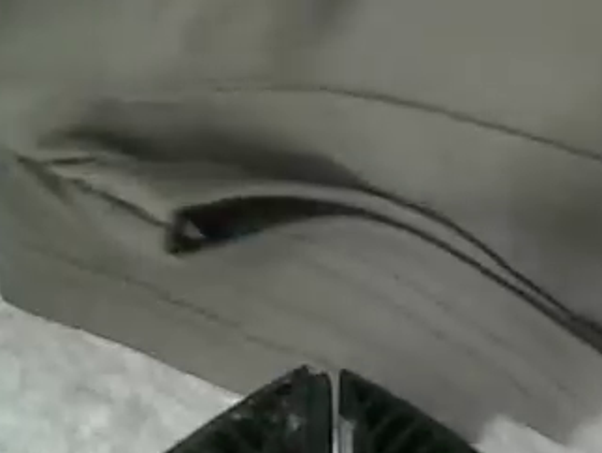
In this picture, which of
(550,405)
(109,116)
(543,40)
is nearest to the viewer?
(543,40)

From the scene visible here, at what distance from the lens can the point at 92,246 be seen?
18.7 centimetres

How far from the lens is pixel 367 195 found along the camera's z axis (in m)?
0.170

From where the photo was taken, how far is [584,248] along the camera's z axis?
0.169 m

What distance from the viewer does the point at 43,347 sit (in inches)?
8.06

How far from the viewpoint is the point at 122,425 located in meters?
0.215

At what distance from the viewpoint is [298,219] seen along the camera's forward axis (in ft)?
0.575

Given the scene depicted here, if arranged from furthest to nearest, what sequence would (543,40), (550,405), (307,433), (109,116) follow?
(550,405), (109,116), (543,40), (307,433)

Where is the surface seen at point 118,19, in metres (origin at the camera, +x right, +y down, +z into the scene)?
(-0.032, -0.037, 0.160)

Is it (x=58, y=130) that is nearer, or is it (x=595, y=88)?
(x=595, y=88)

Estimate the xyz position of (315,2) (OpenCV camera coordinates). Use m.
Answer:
(0.003, -0.039, 0.153)

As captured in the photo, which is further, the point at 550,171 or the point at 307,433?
the point at 550,171

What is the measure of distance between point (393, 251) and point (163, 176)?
0.048 meters

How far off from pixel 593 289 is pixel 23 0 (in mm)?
123

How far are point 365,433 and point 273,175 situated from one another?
6.9cm

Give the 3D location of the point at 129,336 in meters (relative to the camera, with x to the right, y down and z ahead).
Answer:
(-0.039, 0.025, 0.199)

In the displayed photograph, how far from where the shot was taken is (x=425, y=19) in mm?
151

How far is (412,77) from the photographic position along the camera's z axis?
15.7 cm

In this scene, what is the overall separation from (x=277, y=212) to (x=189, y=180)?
1.9 cm

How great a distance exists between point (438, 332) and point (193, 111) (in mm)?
70

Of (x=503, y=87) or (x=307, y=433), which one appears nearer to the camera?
(x=307, y=433)

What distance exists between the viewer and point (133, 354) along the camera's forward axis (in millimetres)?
202

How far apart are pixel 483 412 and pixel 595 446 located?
0.029 m
